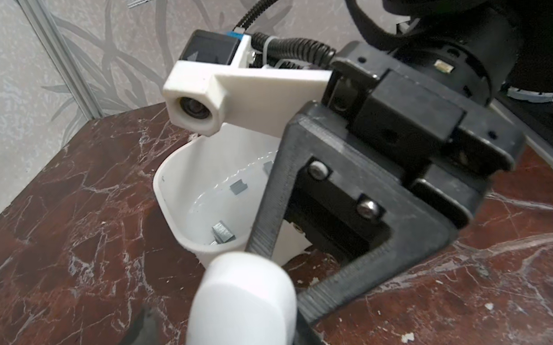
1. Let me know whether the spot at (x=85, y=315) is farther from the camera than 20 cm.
yes
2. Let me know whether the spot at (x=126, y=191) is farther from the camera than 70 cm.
no
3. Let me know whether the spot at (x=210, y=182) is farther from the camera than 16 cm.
yes
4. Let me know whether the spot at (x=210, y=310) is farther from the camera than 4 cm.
yes
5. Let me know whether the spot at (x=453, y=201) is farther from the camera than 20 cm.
no
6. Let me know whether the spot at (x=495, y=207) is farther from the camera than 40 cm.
no
